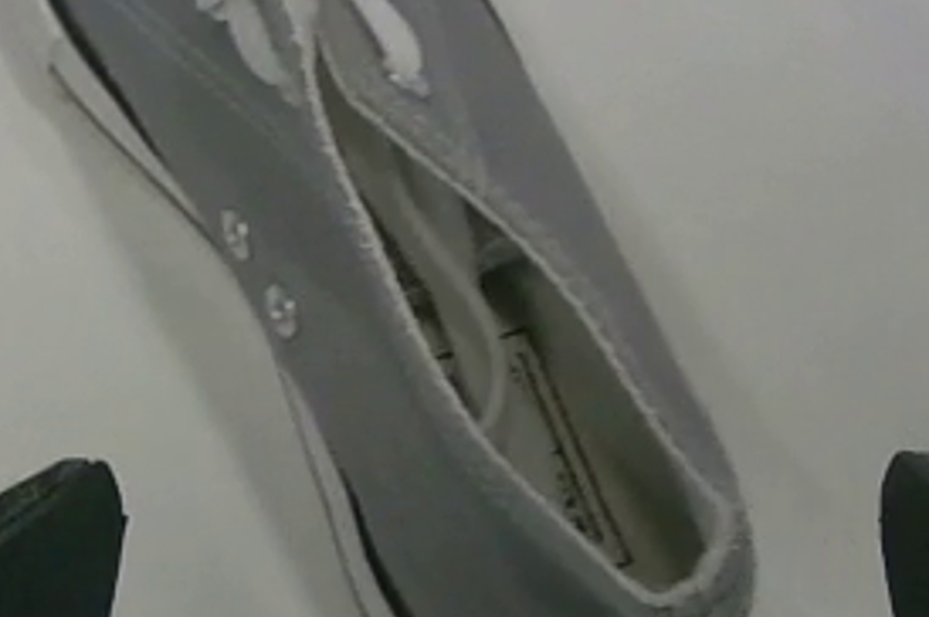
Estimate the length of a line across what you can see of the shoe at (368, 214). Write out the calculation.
Physical size ≈ 6.2 cm
Endpoints: (243, 286), (546, 113)
Size in the image = √((546 - 243)² + (286 - 113)²) = 349 px
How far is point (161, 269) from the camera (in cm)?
26.6
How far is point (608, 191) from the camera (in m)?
0.281
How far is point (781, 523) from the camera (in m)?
0.246
